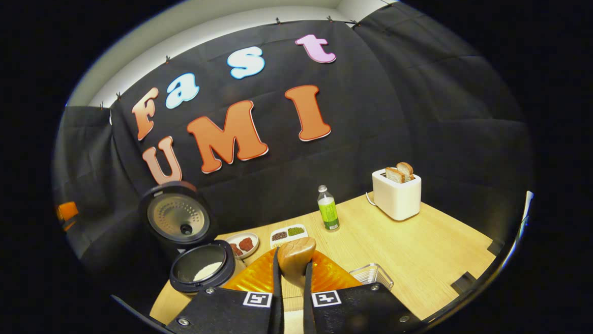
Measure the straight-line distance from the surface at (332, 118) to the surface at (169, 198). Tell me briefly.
Best guess: 30.2 inches.
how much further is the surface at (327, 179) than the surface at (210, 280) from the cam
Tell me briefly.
22.1 inches farther.
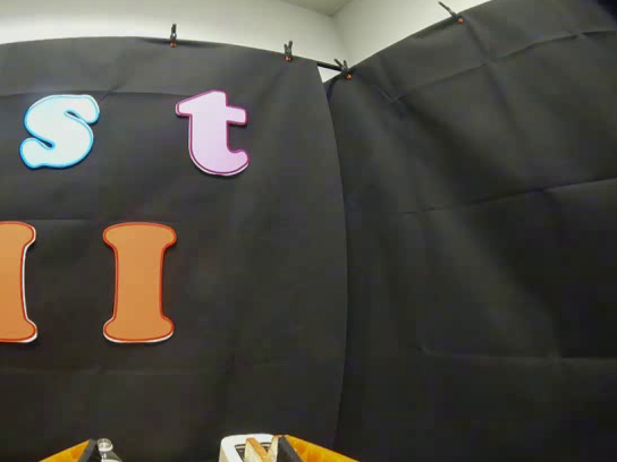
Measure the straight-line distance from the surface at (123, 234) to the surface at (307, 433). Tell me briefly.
Best guess: 30.9 inches.
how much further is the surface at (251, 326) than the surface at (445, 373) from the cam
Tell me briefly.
5.0 inches farther.
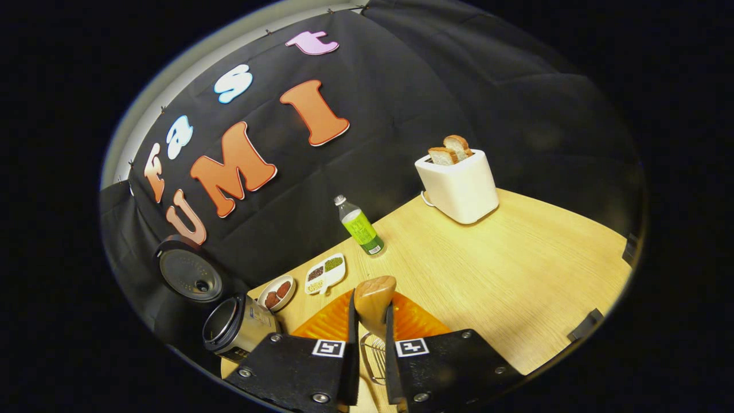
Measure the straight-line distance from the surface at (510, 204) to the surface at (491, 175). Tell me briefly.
Best guess: 4.1 inches.
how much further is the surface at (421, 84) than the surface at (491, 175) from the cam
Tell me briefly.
8.5 inches farther.
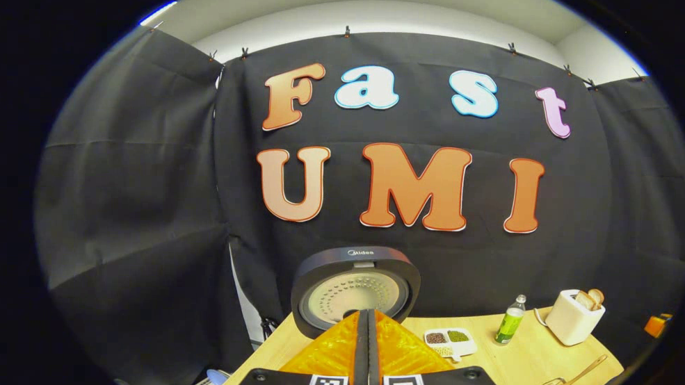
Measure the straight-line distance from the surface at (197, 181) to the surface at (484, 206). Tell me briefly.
Best guess: 44.5 inches.
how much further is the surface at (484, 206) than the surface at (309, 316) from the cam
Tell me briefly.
11.9 inches farther.
